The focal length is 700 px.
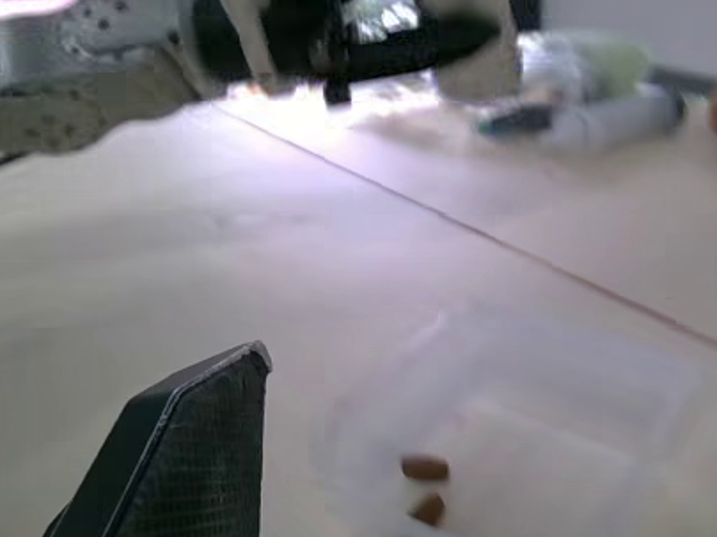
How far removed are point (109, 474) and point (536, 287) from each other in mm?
313

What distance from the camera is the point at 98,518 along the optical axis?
6.5cm

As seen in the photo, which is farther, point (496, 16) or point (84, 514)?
point (496, 16)

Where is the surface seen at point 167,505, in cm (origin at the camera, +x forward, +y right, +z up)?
(7.0, -1.9, -2.4)

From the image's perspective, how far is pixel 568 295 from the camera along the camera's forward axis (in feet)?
1.155

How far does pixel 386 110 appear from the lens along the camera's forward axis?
671 millimetres

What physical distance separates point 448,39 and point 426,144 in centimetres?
27.4

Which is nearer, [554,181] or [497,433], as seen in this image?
[497,433]

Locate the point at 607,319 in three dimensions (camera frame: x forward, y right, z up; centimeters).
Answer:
(32.7, 12.1, -2.5)

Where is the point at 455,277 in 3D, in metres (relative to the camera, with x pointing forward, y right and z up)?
(0.372, 0.053, -0.005)

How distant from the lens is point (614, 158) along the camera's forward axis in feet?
1.781

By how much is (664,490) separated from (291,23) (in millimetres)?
233

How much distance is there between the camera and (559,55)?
2.057ft

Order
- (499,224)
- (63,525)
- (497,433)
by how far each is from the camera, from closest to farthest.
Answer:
(63,525) < (497,433) < (499,224)

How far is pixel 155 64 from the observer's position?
0.319 meters

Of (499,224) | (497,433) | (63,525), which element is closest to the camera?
(63,525)

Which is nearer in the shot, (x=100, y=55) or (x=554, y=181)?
(x=100, y=55)

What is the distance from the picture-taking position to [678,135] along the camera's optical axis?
1.942ft

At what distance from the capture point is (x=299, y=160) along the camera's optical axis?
0.566 m

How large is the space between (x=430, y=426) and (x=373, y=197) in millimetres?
260

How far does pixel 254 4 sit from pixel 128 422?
248 millimetres

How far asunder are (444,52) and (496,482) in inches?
7.41

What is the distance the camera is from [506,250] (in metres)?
0.405
